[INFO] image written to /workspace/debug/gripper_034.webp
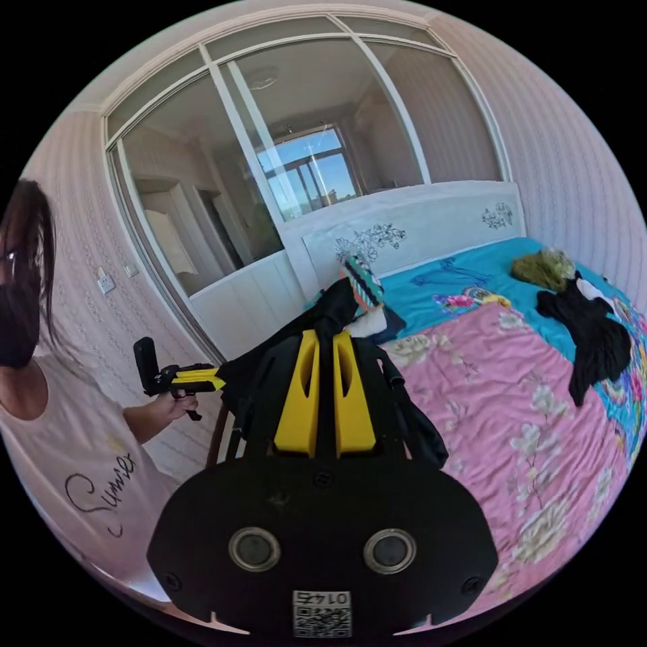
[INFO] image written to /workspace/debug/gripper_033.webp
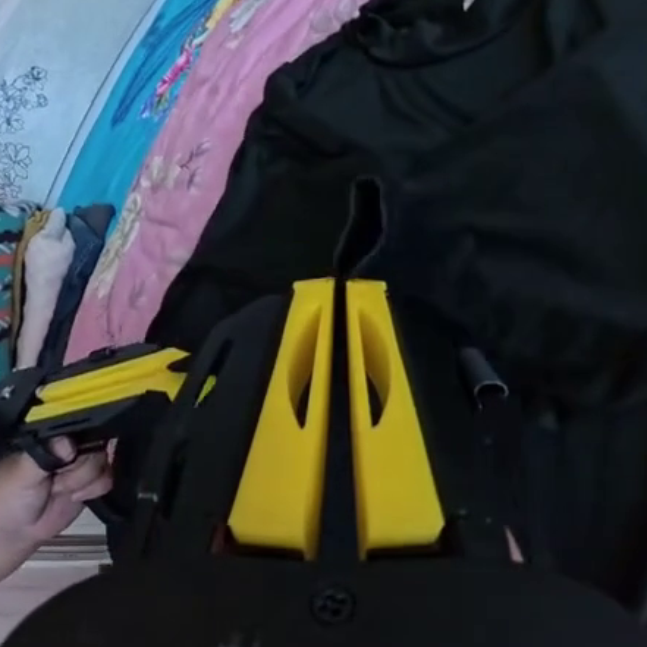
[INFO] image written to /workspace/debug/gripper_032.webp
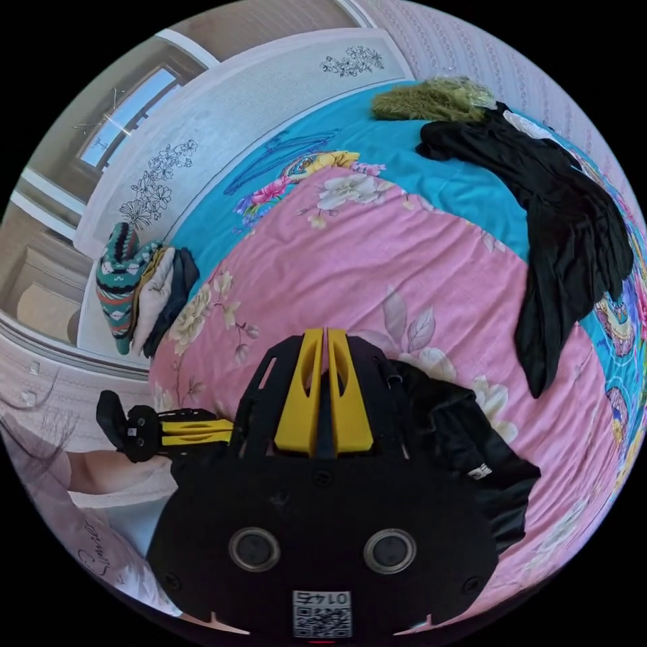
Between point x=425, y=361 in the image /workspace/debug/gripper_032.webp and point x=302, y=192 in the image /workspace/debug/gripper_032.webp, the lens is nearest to point x=425, y=361 in the image /workspace/debug/gripper_032.webp.
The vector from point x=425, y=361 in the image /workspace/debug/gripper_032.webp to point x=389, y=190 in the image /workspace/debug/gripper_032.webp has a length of 30.5 centimeters.
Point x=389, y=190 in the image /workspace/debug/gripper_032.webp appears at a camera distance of 28.0 centimeters.
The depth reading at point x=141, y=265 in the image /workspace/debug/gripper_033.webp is 55.4 centimeters.
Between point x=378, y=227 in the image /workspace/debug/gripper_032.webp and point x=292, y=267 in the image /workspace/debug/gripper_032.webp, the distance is 15.8 centimeters.
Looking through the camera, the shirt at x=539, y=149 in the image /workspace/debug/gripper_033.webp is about 21.7 centimeters away.
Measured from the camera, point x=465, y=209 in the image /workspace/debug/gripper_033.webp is 24.4 centimeters away.
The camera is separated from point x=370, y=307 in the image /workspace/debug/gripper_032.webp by 24.5 centimeters.
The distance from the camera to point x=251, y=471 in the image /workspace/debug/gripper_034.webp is 4.5 centimeters.
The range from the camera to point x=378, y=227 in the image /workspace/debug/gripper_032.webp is 26.8 centimeters.
